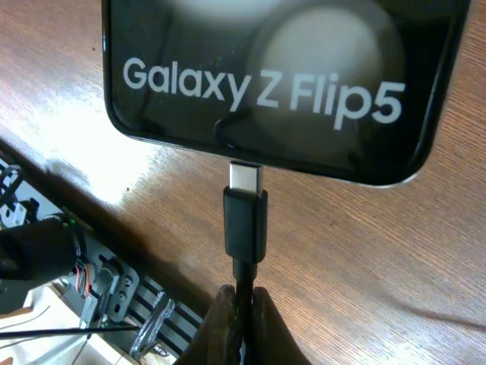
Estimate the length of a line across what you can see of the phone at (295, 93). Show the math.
Physical span ~ 6.9 cm
Opposite edges: (105, 93), (447, 93)
Apparent span = 447 - 105 = 342 px
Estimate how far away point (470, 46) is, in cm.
22.0
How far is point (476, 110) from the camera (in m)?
0.22
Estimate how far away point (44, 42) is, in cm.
36.7
